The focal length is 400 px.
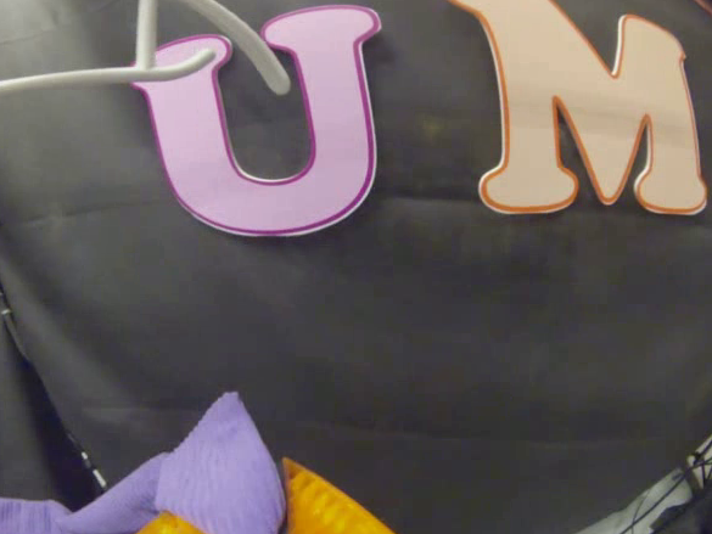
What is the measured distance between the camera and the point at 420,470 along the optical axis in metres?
0.52

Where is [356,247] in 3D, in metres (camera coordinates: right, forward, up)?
(0.001, 0.426, 0.024)

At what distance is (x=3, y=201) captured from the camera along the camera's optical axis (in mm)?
401

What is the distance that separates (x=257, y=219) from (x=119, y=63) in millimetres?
306

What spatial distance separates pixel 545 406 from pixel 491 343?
0.498 ft

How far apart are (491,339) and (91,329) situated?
56.1 cm

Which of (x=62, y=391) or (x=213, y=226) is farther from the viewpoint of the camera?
(x=62, y=391)

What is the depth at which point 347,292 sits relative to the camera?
443mm

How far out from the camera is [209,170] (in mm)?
414

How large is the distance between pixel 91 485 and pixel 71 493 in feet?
0.28

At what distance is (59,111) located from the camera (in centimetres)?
37.9

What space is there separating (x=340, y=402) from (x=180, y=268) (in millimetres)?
288

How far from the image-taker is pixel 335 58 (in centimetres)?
34.2

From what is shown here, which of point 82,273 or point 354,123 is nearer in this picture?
point 354,123

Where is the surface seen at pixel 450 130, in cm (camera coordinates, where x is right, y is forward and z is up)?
(10.2, 36.5, 15.4)

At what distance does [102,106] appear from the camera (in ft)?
1.28

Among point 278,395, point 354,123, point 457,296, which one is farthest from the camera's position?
point 278,395

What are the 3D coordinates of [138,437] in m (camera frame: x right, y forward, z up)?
(-0.372, 0.546, -0.342)

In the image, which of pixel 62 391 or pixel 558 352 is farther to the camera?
pixel 62 391

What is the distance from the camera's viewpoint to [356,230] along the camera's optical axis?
420mm

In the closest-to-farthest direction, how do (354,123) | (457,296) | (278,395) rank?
(354,123) → (457,296) → (278,395)

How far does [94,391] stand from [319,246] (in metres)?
0.48

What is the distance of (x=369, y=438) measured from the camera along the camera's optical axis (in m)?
0.50
